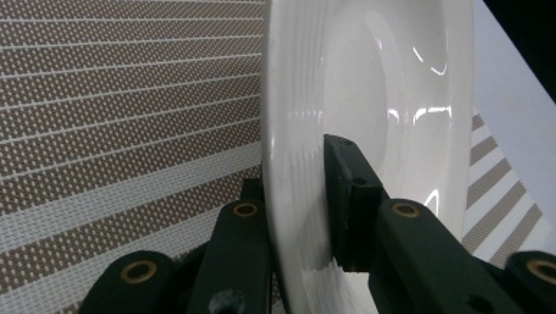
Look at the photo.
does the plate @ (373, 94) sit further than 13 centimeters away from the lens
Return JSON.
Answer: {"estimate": true}
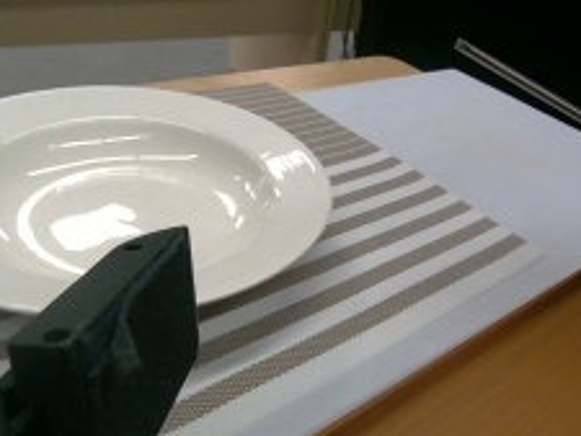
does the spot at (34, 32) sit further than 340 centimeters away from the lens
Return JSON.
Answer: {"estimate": false}
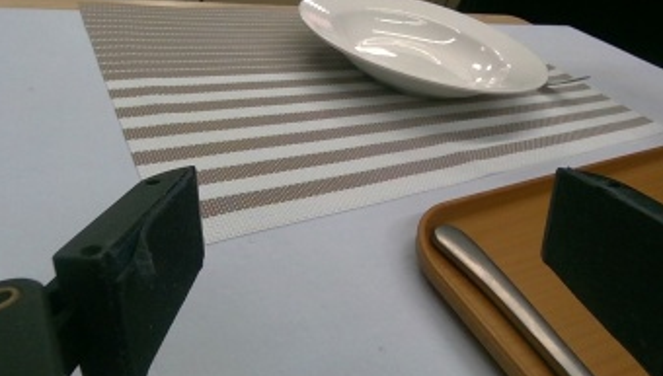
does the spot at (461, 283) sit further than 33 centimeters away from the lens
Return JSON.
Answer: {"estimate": false}
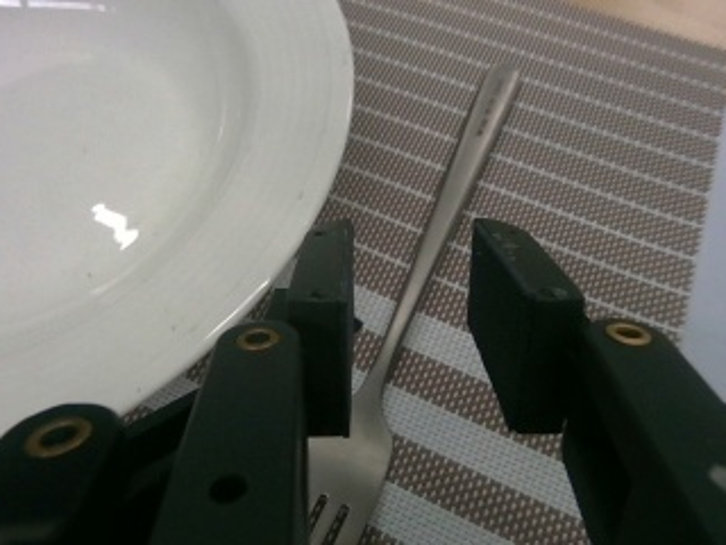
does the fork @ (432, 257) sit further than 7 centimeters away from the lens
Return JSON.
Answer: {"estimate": true}
